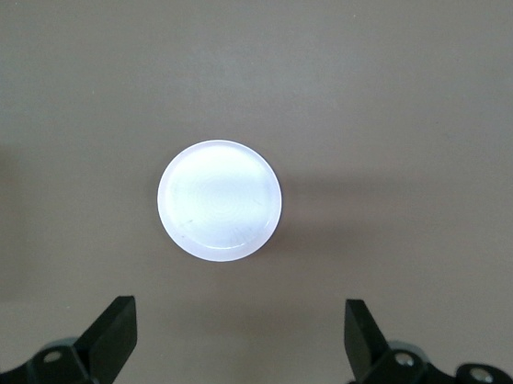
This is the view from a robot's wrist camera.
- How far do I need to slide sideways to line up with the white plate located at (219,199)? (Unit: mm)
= 58 to the left
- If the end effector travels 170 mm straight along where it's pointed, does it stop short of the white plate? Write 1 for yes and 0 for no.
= 1
